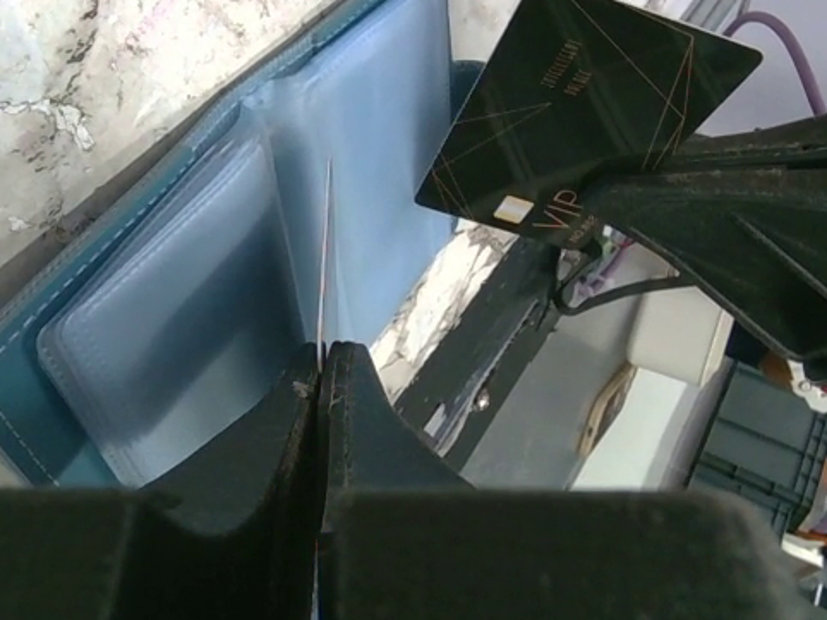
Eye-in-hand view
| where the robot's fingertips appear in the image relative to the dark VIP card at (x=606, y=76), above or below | Below. |
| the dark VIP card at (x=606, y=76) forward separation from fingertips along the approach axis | 62 mm. |
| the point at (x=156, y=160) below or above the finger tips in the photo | Above. |
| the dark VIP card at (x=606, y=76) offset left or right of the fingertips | Right: 64 mm. |
